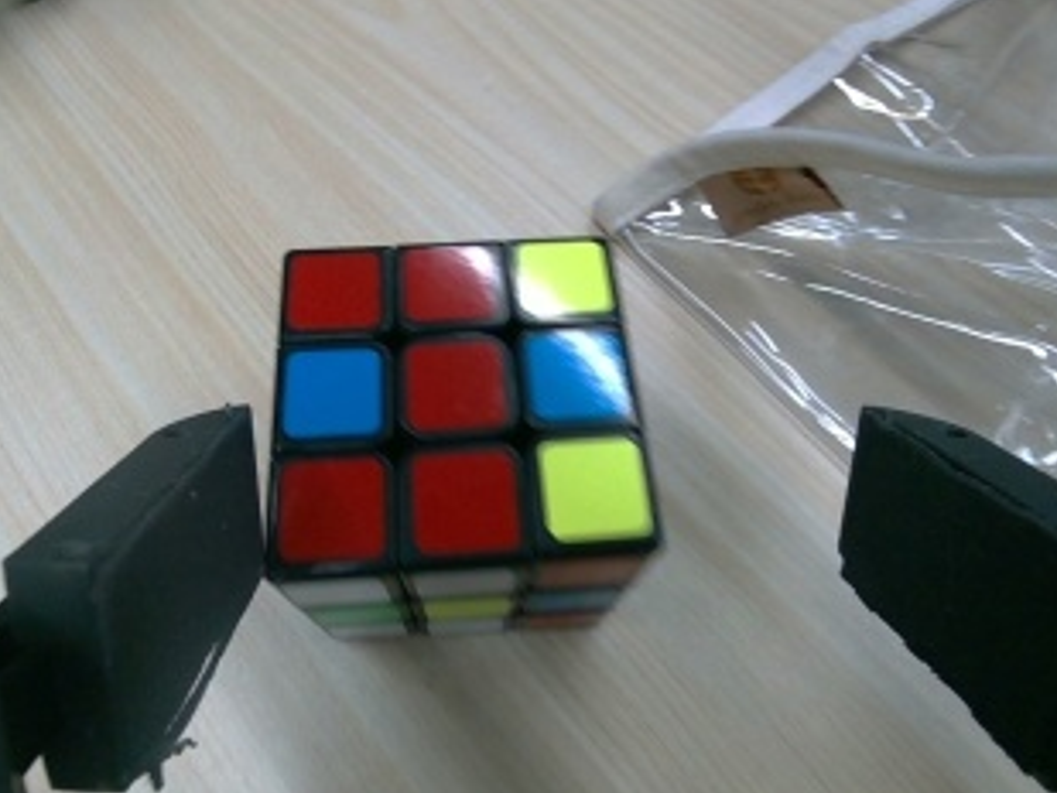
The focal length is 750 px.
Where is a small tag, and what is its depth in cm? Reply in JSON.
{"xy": [757, 196], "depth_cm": 17.8}
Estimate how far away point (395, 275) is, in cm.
12.4
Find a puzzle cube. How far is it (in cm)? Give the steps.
Position in the image: (460, 500)
Edge pixels: (276, 446), (639, 430)
Size in the image = √((639 - 276)² + (446 - 430)²) = 363 px
Real size ≈ 5.4 cm
Distance from the camera = focal length · real size / size in the image = 750 · 5.4 / 363 = 11.2 cm
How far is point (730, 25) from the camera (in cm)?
24.0
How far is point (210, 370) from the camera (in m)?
0.18
